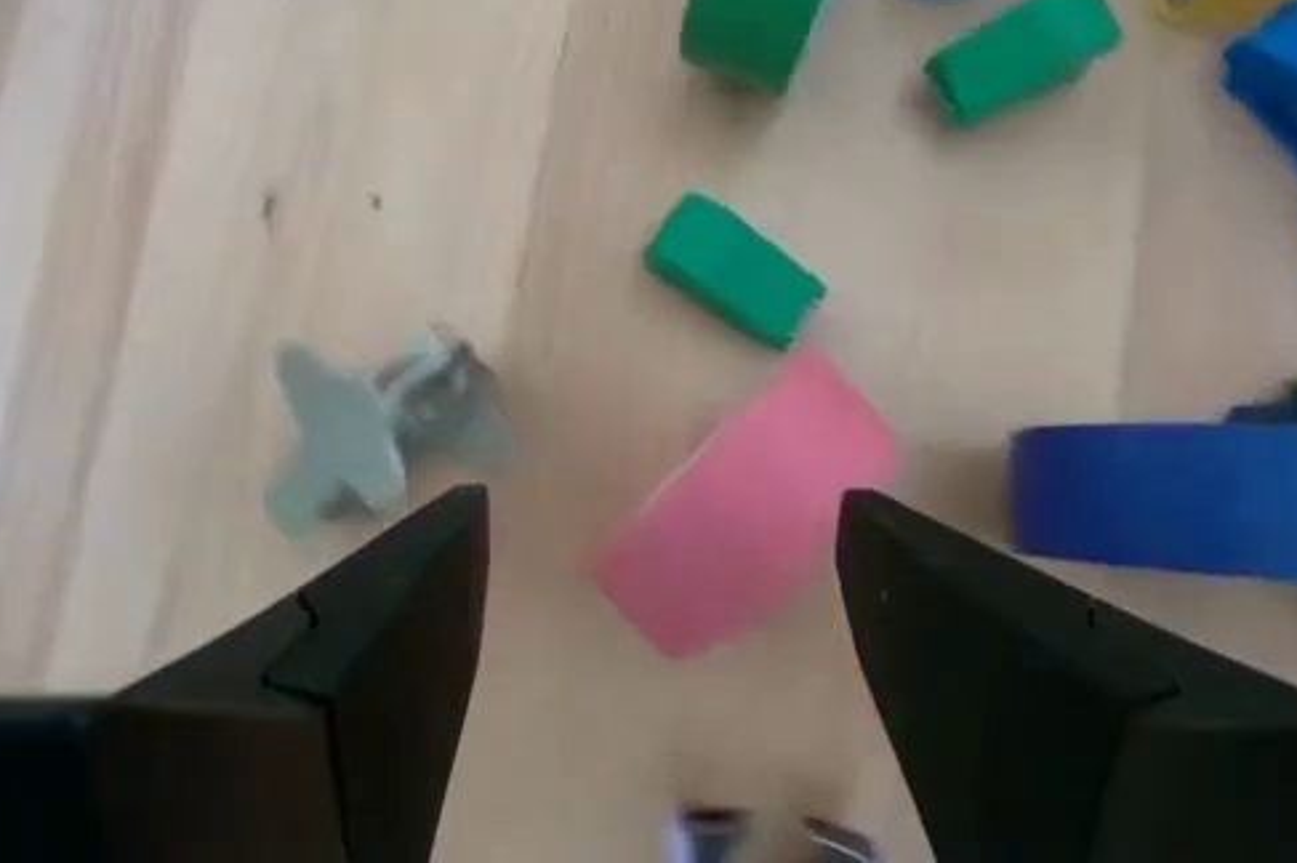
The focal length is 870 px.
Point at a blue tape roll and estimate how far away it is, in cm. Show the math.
Pixel: (1202, 499)
Edge pixels: (1210, 571), (1220, 425)
Size in the image = √((1220 − 1210)² + (571 − 425)²) = 146 px
True size ≈ 2.4 cm
Distance from the camera = focal length × true size ÷ size in the image = 870 × 2.4 ÷ 146 = 14.3 cm
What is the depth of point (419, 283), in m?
0.205
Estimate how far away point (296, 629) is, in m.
0.067
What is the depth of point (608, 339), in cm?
20.1
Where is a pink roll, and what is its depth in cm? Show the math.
Pixel: (723, 547)
Edge pixels: (641, 631), (865, 403)
Size in the image = √((865 − 641)² + (631 − 403)²) = 320 px
True size ≈ 5.6 cm
Distance from the camera = focal length × true size ÷ size in the image = 870 × 5.6 ÷ 320 = 15.2 cm
